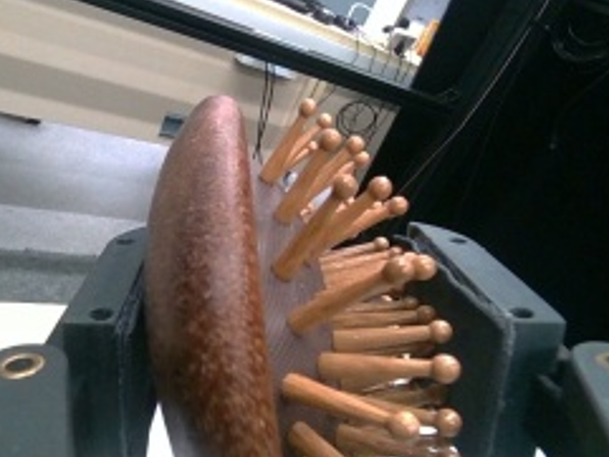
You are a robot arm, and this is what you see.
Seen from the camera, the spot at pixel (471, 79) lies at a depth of 1.3 m.
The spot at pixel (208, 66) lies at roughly 1.3 m from the camera.
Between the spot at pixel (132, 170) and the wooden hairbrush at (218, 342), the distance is 1.9 m.
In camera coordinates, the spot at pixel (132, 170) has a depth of 1.9 m.
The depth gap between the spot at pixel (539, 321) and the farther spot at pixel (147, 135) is 1.3 m.
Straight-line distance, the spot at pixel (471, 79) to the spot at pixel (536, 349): 1.3 m.
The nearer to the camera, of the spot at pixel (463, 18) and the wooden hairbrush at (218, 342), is the wooden hairbrush at (218, 342).
